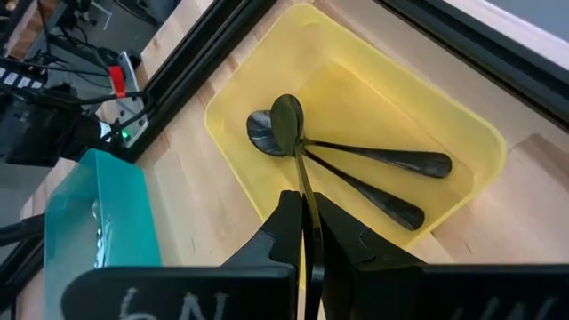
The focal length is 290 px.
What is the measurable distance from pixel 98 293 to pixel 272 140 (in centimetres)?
22.6

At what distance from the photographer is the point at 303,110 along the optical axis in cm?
27.4

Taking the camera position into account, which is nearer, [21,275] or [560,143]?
[560,143]

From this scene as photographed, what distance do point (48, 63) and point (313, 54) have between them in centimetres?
148.0

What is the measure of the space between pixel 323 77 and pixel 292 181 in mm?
101

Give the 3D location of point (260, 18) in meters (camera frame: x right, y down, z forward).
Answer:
(-0.026, -0.166, 0.343)

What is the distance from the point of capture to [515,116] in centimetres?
18.1

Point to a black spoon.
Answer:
(289, 120)

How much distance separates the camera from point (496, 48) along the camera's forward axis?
18.3cm

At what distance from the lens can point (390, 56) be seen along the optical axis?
0.239m

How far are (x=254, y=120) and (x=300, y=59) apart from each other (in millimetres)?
70

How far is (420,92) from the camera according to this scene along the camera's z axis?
184 mm

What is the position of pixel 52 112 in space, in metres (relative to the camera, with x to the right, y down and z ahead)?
(-0.262, -0.051, 0.325)

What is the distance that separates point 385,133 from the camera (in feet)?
0.738

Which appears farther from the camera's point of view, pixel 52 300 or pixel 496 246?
pixel 52 300

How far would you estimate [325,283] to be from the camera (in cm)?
8.2

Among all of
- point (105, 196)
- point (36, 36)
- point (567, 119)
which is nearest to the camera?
point (567, 119)

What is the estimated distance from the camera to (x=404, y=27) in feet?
0.784

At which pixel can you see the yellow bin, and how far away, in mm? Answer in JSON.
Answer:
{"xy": [356, 107], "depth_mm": 245}
